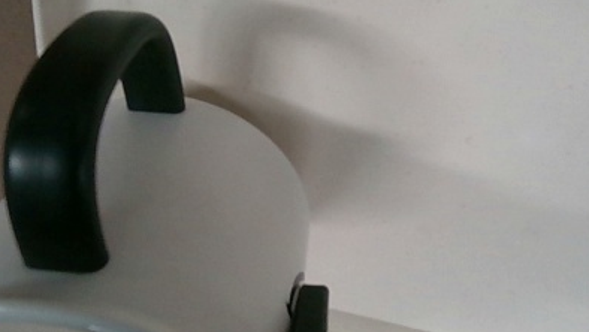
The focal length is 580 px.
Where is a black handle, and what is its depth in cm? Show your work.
Position in the image: (108, 47)
Endpoints: (22, 258), (144, 13)
Size in pixels = sqrt((144 - 22)^2 + (258 - 13)^2) = 274 px
Actual size: about 5.4 cm
Depth = focal length * actual size / size in pixels = 580 * 5.4 / 274 = 11.4 cm
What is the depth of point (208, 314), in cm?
11.7
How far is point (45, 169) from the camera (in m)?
0.101
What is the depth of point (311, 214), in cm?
20.5
